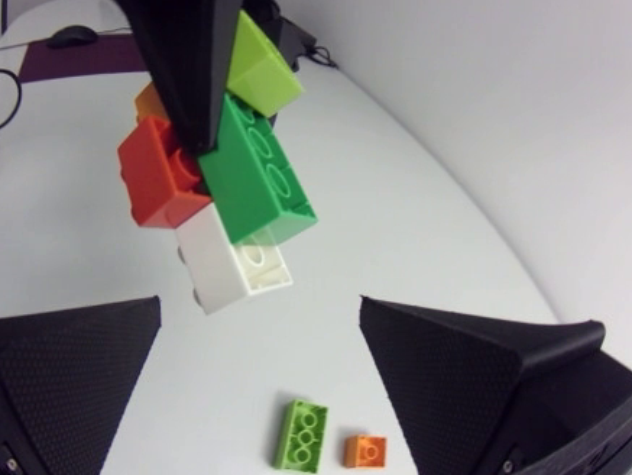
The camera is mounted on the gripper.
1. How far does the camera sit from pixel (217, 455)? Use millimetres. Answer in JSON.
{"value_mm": 212}
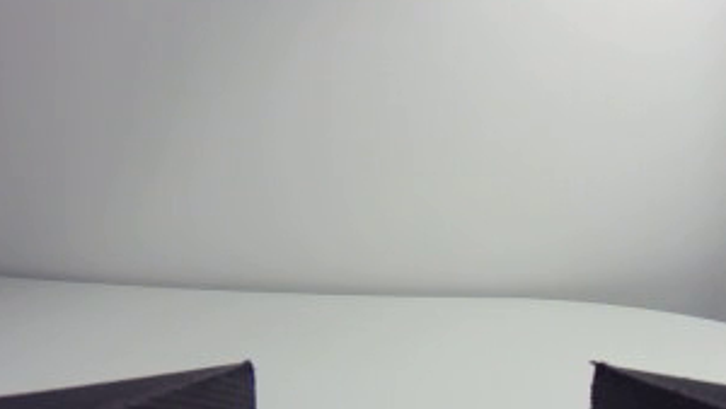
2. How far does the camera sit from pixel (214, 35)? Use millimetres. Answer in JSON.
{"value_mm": 768}
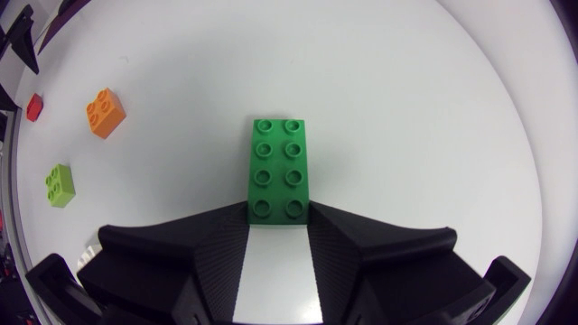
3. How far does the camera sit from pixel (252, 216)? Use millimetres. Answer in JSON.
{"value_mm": 99}
